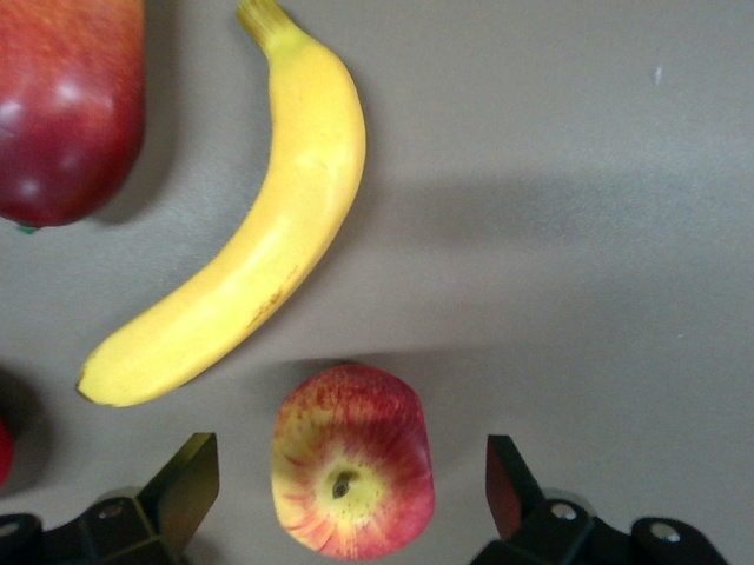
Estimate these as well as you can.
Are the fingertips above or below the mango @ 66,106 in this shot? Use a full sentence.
In the shot, the fingertips are below the mango @ 66,106.

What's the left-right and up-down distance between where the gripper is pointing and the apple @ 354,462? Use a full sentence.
For the TCP to aim directly at the apple @ 354,462, the required in-plane correction is 0.1 centimeters right and 0.1 centimeters down.

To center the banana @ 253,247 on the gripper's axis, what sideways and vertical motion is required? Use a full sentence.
The sideways and vertical offset from the gripper's axis to the banana @ 253,247 is 3.9 centimeters left and 7.6 centimeters up.

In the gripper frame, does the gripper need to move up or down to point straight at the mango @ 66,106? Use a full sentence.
In the gripper frame, pointing straight at the mango @ 66,106 requires the gripper to move up.

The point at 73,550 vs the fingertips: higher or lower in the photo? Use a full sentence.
The point at 73,550 is lower in the photo.

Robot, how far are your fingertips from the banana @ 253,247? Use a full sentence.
Right now, the banana @ 253,247 is 8.8 centimeters from the gripper tips.

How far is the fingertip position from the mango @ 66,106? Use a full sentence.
The distance from the fingertips to the mango @ 66,106 is 16.1 centimeters.

